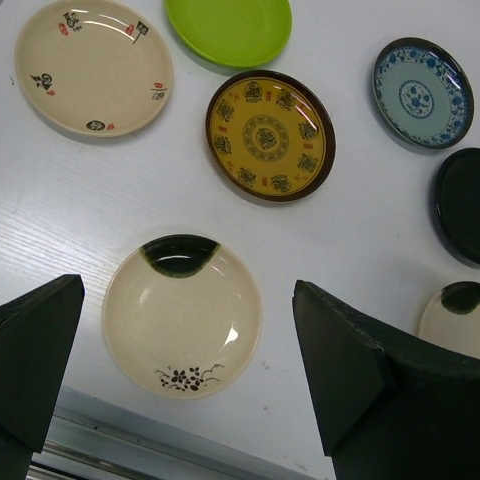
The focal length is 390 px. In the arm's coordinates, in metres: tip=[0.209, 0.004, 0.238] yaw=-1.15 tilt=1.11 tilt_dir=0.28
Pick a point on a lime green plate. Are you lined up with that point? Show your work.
Lime green plate: at (231, 32)
Spot straight below the gripper: (130, 309)
Gap right in the picture ~ 0.097 m
Gap up in the picture ~ 0.310 m
Picture right, in the arm's axes = (cos(yaw), sin(yaw)) = (cos(-1.15), sin(-1.15)) = (0.408, -0.913)
Picture up, in the arm's axes = (-sin(yaw), cos(yaw)) = (0.913, 0.408)
Move = gap right * picture right + gap up * picture up = 0.097 * (0.408, -0.913) + 0.310 * (0.913, 0.408) = (0.323, 0.038) m
Goal = tip + move = (0.209, 0.004) + (0.323, 0.038) = (0.532, 0.042) m
Distance to move = sqrt(0.323**2 + 0.038**2) = 0.325 m
Lined up (within 0.02 m)? 0.325 >= 0.02, so no
